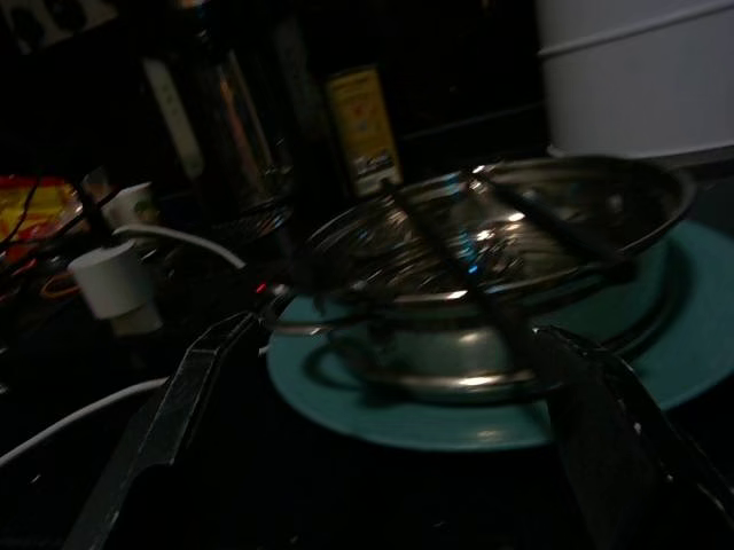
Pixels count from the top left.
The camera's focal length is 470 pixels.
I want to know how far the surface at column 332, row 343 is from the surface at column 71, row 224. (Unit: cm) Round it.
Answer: Around 46 centimetres.
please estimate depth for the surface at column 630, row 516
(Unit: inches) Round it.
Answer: Around 3 inches.
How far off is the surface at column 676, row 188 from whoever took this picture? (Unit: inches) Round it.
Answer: Around 8 inches.
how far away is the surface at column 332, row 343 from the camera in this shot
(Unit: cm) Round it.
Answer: Around 20 centimetres.
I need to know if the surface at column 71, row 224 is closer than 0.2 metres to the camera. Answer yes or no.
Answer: No.
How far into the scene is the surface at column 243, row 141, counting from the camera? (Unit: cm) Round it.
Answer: Around 49 centimetres.
